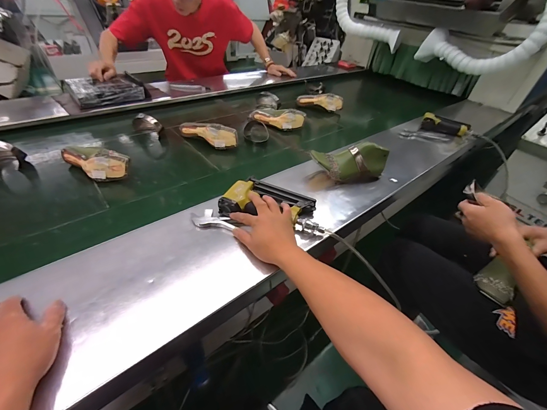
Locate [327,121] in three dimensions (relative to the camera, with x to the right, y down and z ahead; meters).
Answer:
(0.269, -0.412, 1.260)

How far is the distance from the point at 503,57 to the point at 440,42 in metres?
0.311

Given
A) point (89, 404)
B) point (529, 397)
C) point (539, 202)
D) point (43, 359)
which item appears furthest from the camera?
point (539, 202)

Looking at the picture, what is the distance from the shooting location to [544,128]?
47.59 inches

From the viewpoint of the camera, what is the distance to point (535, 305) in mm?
494

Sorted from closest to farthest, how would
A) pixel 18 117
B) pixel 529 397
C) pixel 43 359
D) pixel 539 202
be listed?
1. pixel 43 359
2. pixel 529 397
3. pixel 18 117
4. pixel 539 202

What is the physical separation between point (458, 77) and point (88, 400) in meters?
2.018

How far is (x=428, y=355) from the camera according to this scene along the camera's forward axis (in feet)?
0.852

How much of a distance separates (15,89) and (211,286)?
1.361 meters

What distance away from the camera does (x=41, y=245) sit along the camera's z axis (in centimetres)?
49.3

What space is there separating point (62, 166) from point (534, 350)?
1265 mm

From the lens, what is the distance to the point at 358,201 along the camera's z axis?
67.5cm

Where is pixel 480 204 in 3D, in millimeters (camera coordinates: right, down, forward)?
(500, -2, 616)

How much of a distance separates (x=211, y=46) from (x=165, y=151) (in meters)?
0.863

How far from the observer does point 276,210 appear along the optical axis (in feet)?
1.756

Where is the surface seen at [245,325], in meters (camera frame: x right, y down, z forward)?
(-0.097, 0.411, 0.872)

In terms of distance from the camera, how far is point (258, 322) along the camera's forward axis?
1.034 m

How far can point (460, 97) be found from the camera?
156.3cm

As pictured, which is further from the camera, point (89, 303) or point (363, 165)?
point (363, 165)

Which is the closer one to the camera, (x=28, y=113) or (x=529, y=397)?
(x=529, y=397)

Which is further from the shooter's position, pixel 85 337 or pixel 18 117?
pixel 18 117

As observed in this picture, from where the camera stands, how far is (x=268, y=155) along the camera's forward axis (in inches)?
36.68

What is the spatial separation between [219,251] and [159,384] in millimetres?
387
